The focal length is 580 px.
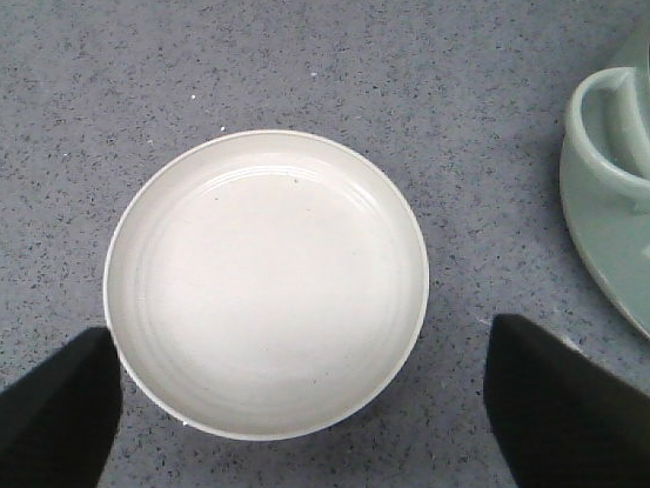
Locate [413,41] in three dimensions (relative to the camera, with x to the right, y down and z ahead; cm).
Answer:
(7.0, -16.0, 46.2)

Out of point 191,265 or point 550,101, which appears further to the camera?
point 550,101

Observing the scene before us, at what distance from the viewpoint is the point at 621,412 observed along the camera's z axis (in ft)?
0.279

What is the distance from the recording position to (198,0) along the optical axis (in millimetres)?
475

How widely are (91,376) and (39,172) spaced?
0.351m

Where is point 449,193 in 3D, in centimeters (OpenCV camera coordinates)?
(8.6, -3.5, 40.8)

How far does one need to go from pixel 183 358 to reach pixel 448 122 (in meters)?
0.248

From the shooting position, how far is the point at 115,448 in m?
0.337

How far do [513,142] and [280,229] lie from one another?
0.181 metres

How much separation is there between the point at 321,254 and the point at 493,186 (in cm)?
13.2

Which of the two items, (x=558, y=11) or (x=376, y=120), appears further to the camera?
(x=558, y=11)

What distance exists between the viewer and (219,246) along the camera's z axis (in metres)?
0.378

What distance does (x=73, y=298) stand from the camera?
1.218ft

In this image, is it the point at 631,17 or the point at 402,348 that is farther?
the point at 631,17

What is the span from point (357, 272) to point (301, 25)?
220mm

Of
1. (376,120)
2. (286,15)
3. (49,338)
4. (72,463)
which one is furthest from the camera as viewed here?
(286,15)

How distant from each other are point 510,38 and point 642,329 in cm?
24.6

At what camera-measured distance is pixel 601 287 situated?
353 millimetres

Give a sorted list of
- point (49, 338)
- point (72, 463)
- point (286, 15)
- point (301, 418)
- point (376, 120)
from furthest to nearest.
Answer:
point (286, 15) → point (376, 120) → point (49, 338) → point (301, 418) → point (72, 463)

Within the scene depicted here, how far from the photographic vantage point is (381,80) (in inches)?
17.55

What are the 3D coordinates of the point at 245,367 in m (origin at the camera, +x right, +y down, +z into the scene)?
(-0.047, 0.073, 0.348)

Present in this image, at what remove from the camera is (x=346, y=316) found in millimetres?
361

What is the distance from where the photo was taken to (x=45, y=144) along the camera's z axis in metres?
0.417
